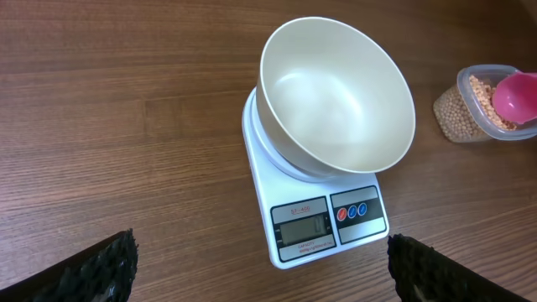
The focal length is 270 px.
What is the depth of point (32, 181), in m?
0.24
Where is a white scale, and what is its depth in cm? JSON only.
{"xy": [323, 225], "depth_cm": 28.9}
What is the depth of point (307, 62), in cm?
31.7
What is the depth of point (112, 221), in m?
0.25
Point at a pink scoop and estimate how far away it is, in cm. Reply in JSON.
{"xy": [516, 96], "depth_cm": 37.3}
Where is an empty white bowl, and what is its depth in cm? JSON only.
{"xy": [336, 110], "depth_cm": 32.8}
